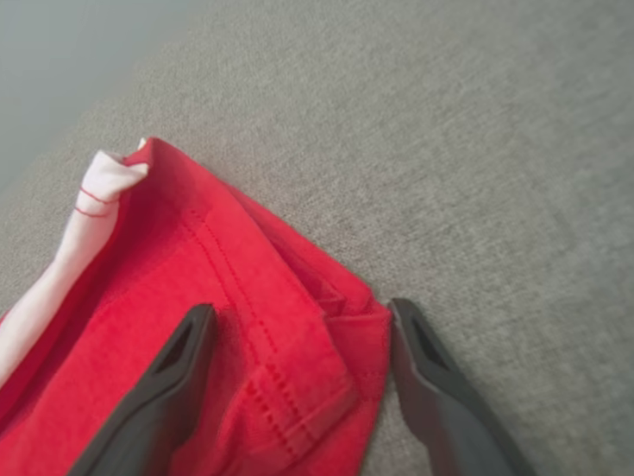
From the lens, the spot at pixel (303, 150) is about 112 mm away.
Seen from the camera, the spot at pixel (584, 54) lies at a depth of 83 mm.
Between the spot at pixel (394, 235) and the spot at pixel (41, 239), the one that lies farther from the camera is the spot at pixel (41, 239).
As far as I can tell, the spot at pixel (556, 314) is 69 mm from the camera.
The spot at pixel (47, 449) sits 125 mm from the camera.
Looking through the camera, the spot at pixel (311, 193) is about 105 mm away.
